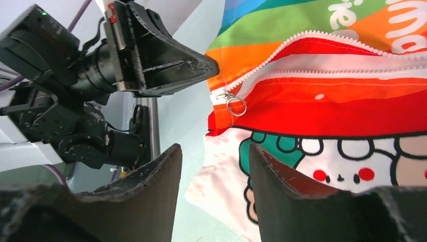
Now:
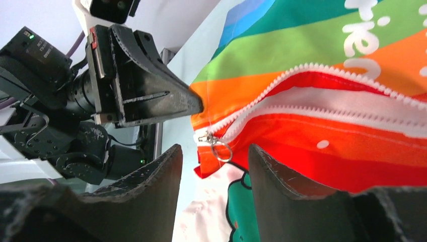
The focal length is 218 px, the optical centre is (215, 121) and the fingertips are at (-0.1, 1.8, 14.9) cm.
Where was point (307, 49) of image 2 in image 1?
[304, 22]
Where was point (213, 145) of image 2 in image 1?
[229, 102]
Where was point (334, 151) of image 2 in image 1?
[329, 99]
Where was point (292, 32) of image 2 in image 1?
[291, 8]
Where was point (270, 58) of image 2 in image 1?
[273, 30]
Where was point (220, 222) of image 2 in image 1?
[236, 174]
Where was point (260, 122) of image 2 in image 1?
[265, 85]
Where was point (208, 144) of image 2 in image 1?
[223, 102]
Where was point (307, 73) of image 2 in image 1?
[305, 40]
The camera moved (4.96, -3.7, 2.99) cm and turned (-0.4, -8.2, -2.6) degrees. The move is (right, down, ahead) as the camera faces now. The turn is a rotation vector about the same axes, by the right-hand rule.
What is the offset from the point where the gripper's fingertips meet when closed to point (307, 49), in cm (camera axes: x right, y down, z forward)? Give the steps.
Match in image 1: (304, 22)
Lens distortion: small
Corrected for the turn = (304, 22) rotated by (0.4, 8.2, 2.6) degrees = (348, 18)
Parallax in x = 348 - 307 = 41 px
Pixels from centre = 348 - 215 = 133 px
Depth = (focal length * move right - pixels from centre * move ahead) / parallax = (218 * 4.96 - 133 * 2.99) / 41 = (1081.28 - 397.67) / 41 = 683.61 / 41 = 16.7 cm
Right of the camera ~ 7.1 cm
Down from the camera ~ -5.6 cm
Offset = (right, down, depth) - fingertips = (7.1, -5.6, 16.7) - (-0.1, 1.8, 14.9) = (7.2, -7.4, 1.8) cm
Between the fingers? no
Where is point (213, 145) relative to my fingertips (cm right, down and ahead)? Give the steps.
Match in image 1: (229, 102)
Lens distortion: small
Corrected for the turn = (229, 102) rotated by (0.4, 8.2, 2.6) degrees = (262, 101)
Parallax in x = 262 - 213 = 49 px
Pixels from centre = 262 - 215 = 47 px
Depth = (focal length * move right - pixels from centre * move ahead) / parallax = (218 * 4.96 - 47 * 2.99) / 49 = (1081.28 - 140.53) / 49 = 940.75 / 49 = 19.2 cm
Right of the camera = (x - centre x) * depth / focal length = (213 - 215) * 19.2 / 218 = -0.2 cm
Down from the camera = (y - centre y) * depth / focal length = (145 - 121) * 19.2 / 218 = 2.1 cm
Offset = (right, down, depth) - fingertips = (-0.2, 2.1, 19.2) - (-0.1, 1.8, 14.9) = (-0.1, 0.3, 4.3) cm
Between the fingers? no
